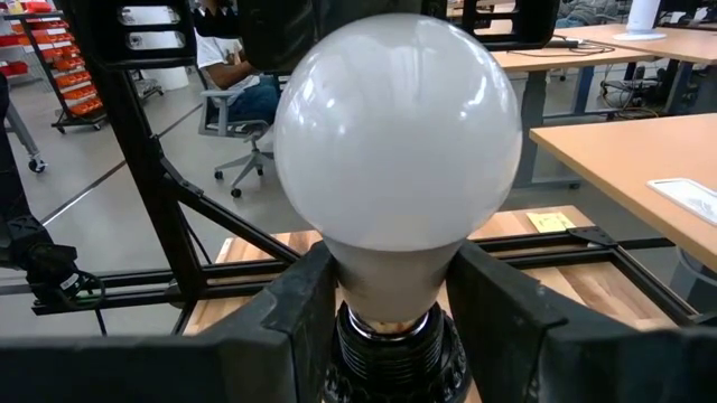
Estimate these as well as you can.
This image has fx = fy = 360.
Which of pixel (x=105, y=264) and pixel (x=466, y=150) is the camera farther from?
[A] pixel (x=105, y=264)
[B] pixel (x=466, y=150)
[A]
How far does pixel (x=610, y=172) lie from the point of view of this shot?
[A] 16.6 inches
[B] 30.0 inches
[B]
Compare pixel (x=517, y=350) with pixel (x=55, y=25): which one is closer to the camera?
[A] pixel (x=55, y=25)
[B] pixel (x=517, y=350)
[B]
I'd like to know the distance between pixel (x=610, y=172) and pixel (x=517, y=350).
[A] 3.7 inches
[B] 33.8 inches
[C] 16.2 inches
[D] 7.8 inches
[B]
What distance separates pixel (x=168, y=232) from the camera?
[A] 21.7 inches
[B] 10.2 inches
[A]
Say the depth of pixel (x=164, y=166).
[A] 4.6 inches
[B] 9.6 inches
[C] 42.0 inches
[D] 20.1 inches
[D]
